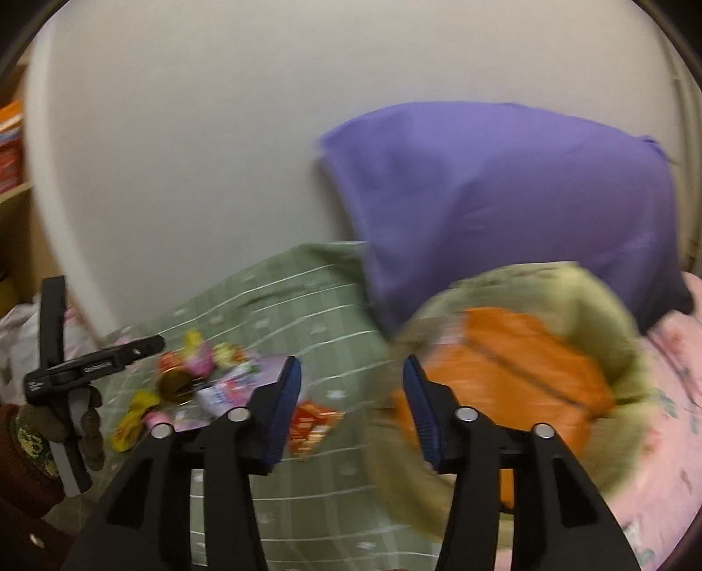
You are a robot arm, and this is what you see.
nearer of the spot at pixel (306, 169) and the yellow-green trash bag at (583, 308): The yellow-green trash bag at (583, 308).
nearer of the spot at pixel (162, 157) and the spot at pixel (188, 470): The spot at pixel (188, 470).
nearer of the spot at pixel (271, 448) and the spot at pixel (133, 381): The spot at pixel (271, 448).
